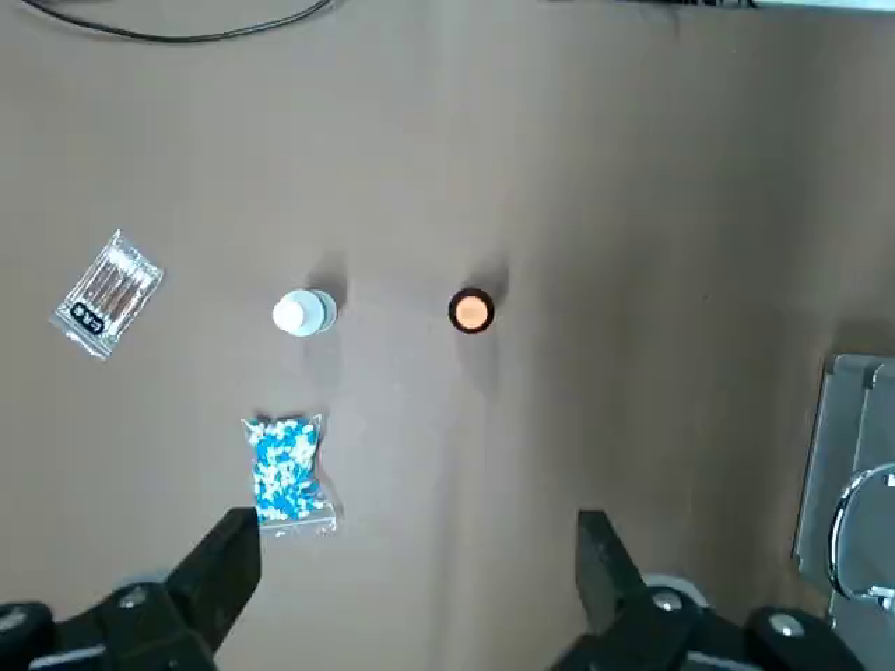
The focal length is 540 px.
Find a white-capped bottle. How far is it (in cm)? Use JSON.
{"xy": [304, 311], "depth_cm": 51.0}
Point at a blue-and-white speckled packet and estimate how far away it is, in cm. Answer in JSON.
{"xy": [288, 469], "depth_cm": 60.6}
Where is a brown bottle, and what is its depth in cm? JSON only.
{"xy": [470, 311], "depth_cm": 49.7}
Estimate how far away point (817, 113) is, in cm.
56.1
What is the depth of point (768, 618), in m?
0.091
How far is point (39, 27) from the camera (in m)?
0.584
